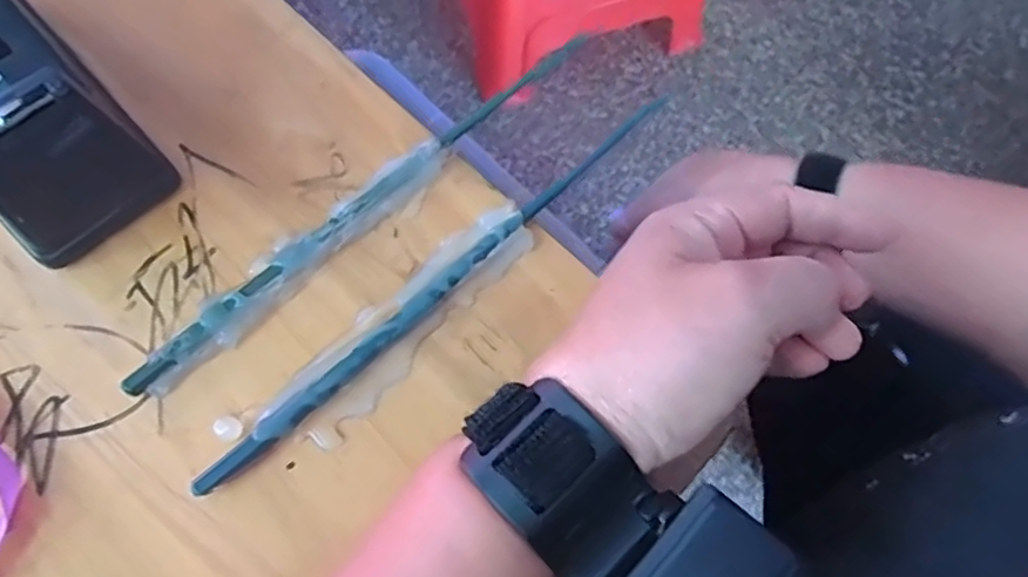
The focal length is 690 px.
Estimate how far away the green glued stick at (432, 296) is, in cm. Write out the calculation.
Edges: (190, 489), (660, 100)
True size: about 23.8 cm
Apparent size = sqrt((660 - 190)^2 + (489 - 100)^2) = 610 px
Distance from the camera = focal length * true size / apparent size = 690 * 23.8 / 610 = 26.9 cm
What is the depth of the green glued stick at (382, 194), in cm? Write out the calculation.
Edges: (144, 394), (580, 35)
True size: about 23.0 cm
Apparent size = sqrt((580 - 144)^2 + (394 - 35)^2) = 565 px
Distance from the camera = focal length * true size / apparent size = 690 * 23.0 / 565 = 28.1 cm
